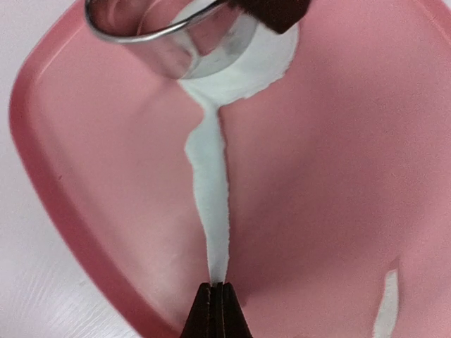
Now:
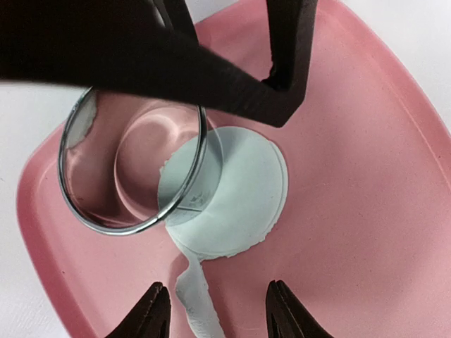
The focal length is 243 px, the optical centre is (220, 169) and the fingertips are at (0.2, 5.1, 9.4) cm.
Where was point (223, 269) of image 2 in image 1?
[238, 113]
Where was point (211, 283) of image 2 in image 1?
[224, 131]
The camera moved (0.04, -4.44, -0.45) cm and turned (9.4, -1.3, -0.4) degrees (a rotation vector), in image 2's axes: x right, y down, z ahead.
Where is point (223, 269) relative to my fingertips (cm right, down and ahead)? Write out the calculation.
Same point in image 1: (238, 113)
Lens distortion: small
Without the rotation = (238, 113) rotated by (-9.4, 1.3, 0.4) degrees = (243, 154)
Parallax in y = 154 - 269 = -115 px
Pixels from centre = 154 - 169 = -15 px
Depth = (focal length · move down - pixels from centre · move ahead) / parallax = (243 · (-4.44) - (-15) · (-0.45)) / (-115) = (-1078.92 - 6.75) / (-115) = -1085.67 / (-115) = 9.4 cm
Right of the camera ≈ 0.1 cm
Down from the camera ≈ 4.1 cm
Offset = (right, down, depth) - fingertips = (0.1, 4.1, 9.4) - (0.2, 5.1, 9.4) = (-0.1, -1.0, 0.0) cm
Is that point where the fingertips would close? maybe
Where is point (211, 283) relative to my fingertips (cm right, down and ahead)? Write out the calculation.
Same point in image 1: (224, 131)
Lens distortion: too large to triangulate
Depth ≈ 9.9 cm
Right of the camera ≈ -0.4 cm
Down from the camera ≈ 5.0 cm
Offset = (right, down, depth) - fingertips = (-0.4, 5.0, 9.9) - (0.2, 5.1, 9.4) = (-0.6, -0.1, 0.5) cm
Is that point where the fingertips would close? maybe
